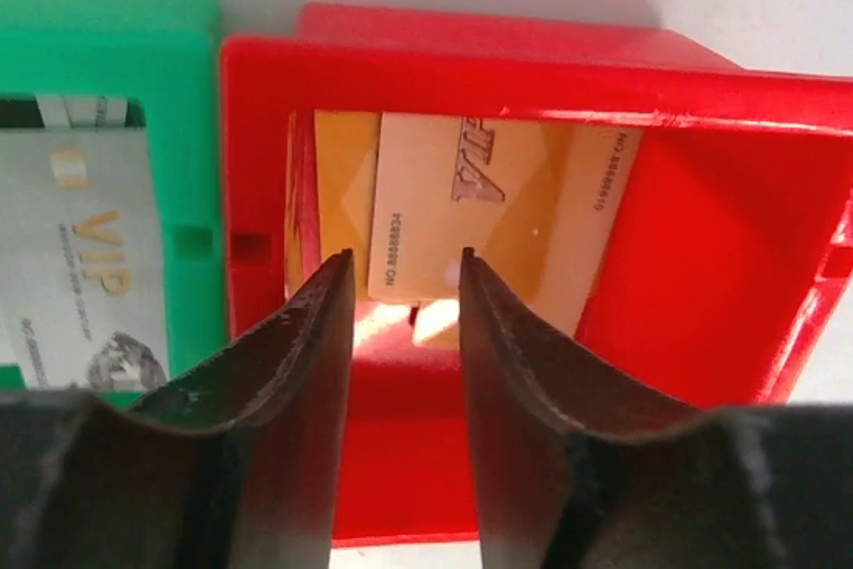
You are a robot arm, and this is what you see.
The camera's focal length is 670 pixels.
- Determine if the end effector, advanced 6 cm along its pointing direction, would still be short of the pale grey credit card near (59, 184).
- No
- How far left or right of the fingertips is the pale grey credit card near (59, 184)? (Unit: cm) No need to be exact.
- 9 cm left.
